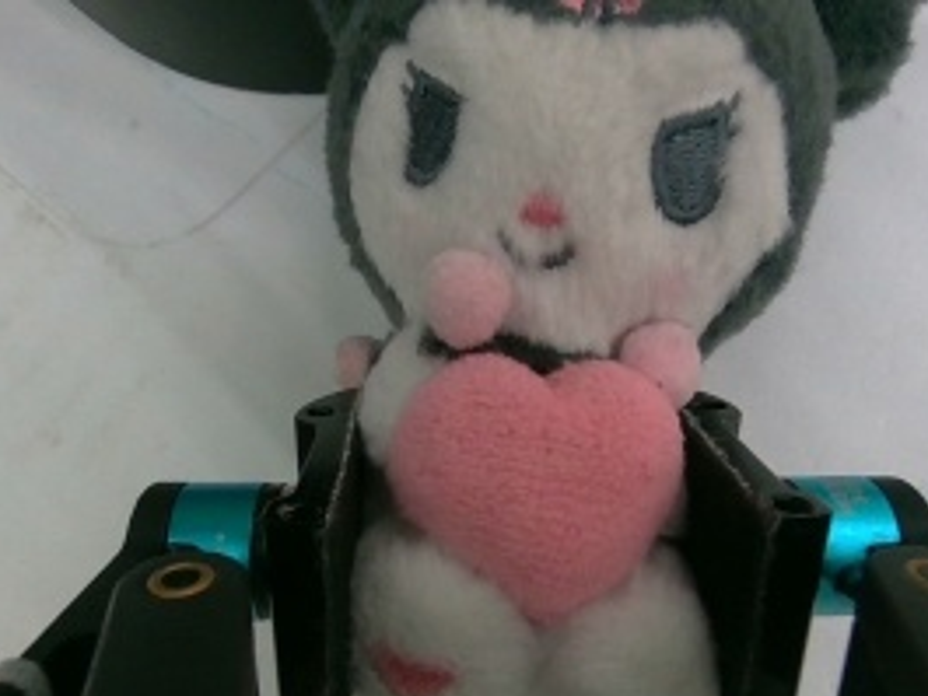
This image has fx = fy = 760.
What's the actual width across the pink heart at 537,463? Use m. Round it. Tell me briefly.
roughly 0.02 m

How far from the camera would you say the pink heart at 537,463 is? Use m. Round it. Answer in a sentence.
The pink heart at 537,463 sits about 0.06 m away.

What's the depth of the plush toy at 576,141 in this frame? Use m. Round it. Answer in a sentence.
I'd say 0.06 m.

